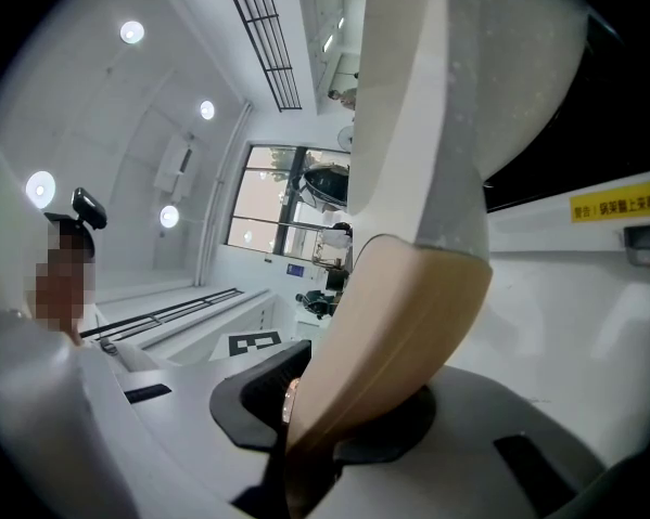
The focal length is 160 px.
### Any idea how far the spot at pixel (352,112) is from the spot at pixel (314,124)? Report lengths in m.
About 1.22 meters.

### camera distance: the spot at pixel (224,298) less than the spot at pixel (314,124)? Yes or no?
Yes.

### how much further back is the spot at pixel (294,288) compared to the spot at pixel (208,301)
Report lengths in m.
About 1.30 meters.

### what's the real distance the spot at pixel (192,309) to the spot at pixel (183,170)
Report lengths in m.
About 3.10 meters.

